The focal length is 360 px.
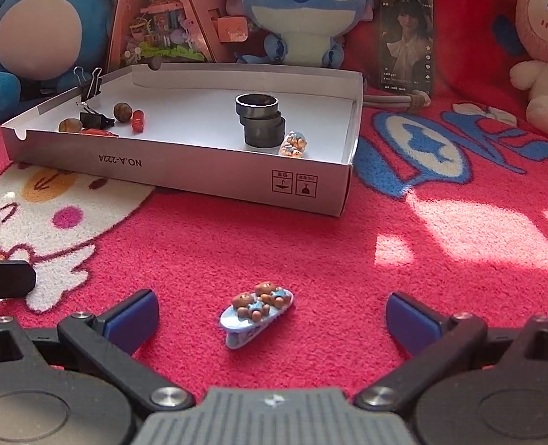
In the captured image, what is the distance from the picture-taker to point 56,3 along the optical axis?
35.3 centimetres

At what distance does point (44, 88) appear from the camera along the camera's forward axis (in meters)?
0.434

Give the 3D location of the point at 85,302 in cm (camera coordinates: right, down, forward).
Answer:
(-9.2, 4.0, 15.7)

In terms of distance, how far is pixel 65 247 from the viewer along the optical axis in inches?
7.26

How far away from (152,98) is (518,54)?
1.670 ft

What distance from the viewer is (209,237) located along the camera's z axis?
19.8 cm

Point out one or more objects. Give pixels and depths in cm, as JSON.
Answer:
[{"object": "photo card", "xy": [406, 37], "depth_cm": 41.3}, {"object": "blue bear hair clip", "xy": [257, 314], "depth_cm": 14.0}]

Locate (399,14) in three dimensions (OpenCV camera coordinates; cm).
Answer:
(16.9, -27.8, 40.6)

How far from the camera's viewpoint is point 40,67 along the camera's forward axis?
0.394 m

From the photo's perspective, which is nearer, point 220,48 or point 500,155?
point 500,155

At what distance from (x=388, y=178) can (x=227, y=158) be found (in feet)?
0.387

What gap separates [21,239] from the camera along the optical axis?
18.8 centimetres

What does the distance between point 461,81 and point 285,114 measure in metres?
0.275

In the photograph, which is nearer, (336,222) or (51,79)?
(336,222)

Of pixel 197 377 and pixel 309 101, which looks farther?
pixel 309 101

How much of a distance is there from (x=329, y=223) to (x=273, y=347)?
9.0cm

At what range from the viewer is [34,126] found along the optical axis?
0.286 meters

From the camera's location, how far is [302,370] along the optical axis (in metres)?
0.134
